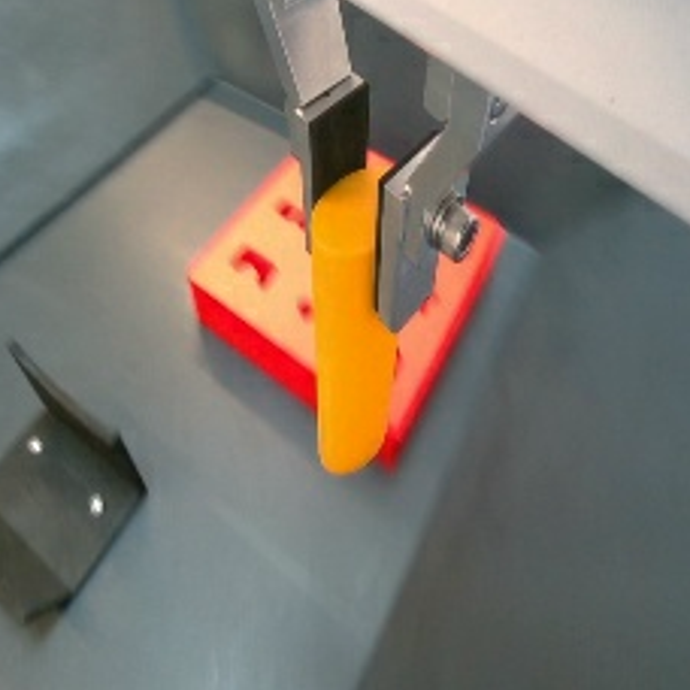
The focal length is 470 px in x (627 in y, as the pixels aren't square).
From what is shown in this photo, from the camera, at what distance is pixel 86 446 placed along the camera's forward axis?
1.328 ft

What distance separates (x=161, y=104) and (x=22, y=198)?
19.9 cm

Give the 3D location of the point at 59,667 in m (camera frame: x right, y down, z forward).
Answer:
(-0.206, 0.174, 0.333)

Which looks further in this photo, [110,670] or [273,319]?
[273,319]

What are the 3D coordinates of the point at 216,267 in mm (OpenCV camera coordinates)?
(-123, -55, 453)

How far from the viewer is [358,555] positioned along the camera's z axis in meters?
0.381

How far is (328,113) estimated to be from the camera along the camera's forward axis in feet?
0.457

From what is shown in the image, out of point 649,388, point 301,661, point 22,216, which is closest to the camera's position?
point 649,388

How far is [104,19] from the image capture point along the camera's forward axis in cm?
59.9

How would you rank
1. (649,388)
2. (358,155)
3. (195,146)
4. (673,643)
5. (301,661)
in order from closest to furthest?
(358,155), (673,643), (649,388), (301,661), (195,146)

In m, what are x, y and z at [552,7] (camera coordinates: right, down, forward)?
(0.028, -0.034, 0.063)

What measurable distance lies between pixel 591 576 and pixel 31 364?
1.363 ft

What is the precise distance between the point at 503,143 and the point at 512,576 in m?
0.364

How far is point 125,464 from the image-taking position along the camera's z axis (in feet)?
1.181

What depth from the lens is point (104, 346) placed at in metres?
0.465

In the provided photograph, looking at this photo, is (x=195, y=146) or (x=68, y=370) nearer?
(x=68, y=370)

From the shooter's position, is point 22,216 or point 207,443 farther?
point 22,216

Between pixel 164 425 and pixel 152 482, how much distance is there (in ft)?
0.140

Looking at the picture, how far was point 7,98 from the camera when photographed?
52.7cm

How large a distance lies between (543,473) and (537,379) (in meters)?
0.087

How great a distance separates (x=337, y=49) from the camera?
0.447 feet

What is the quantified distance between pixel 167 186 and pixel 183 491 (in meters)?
0.310

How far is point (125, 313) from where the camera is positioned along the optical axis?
0.486m
